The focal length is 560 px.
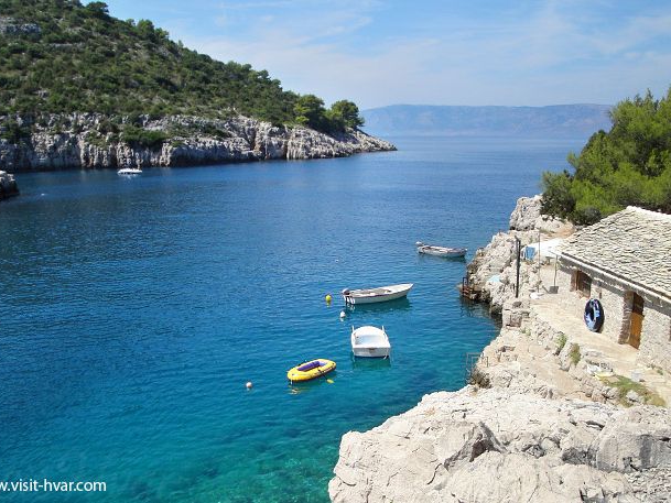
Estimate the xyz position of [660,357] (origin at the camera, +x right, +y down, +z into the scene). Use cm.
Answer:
(1298, 423, 2206)

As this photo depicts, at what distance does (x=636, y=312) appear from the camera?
24.0m

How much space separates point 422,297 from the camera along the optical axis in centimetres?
4590

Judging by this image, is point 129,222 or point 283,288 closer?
point 283,288

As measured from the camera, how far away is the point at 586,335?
25591 millimetres

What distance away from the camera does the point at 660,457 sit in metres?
14.3

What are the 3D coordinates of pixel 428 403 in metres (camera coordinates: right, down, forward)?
(3.81, 6.26, 22.87)

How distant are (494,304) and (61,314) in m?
31.9

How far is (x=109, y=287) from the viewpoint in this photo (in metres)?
47.5

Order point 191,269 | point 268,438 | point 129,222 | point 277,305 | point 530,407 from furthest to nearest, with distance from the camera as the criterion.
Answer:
point 129,222 → point 191,269 → point 277,305 → point 268,438 → point 530,407

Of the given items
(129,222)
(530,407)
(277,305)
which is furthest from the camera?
(129,222)

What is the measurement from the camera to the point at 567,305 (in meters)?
29.0

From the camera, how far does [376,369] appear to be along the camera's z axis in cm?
3291

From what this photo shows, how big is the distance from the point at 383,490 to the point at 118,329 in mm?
28237

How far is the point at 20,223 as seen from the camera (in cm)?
7295

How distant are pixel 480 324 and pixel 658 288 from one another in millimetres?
18313

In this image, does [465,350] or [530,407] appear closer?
[530,407]

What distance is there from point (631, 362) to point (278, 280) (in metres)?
32.4

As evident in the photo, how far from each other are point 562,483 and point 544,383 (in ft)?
34.8

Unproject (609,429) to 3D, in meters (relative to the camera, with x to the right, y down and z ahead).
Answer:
(7.52, 4.90, 15.17)

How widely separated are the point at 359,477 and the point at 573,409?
810 cm

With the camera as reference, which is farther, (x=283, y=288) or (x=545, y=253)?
(x=283, y=288)

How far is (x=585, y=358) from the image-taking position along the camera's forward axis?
2331 cm
